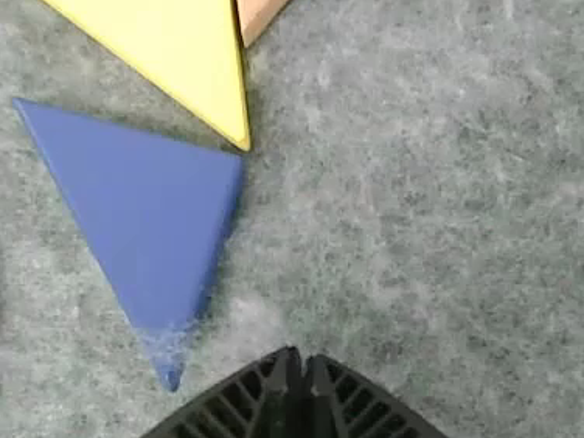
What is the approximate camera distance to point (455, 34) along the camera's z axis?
0.15m

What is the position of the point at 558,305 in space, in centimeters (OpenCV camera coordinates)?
(5.3, 1.7, 13.6)

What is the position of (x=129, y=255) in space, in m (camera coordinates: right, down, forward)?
(-0.031, 0.007, 0.138)

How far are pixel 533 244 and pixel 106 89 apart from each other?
3.76 inches

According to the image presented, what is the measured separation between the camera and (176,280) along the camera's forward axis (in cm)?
13.6

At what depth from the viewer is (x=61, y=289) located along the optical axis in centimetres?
14.6

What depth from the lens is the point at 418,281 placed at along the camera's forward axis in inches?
5.50

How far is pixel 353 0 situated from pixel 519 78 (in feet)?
0.13

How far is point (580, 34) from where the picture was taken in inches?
5.82

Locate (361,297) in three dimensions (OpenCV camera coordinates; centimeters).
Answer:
(1.4, 1.6, 14.0)

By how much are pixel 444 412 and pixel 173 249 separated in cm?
6.2

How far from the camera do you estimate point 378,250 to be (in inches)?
5.58

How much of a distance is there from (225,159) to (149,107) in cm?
2.4

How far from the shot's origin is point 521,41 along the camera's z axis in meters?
0.15

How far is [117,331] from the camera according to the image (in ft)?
0.47

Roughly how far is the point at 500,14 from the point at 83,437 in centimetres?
12.2

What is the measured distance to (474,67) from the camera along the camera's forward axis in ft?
0.49
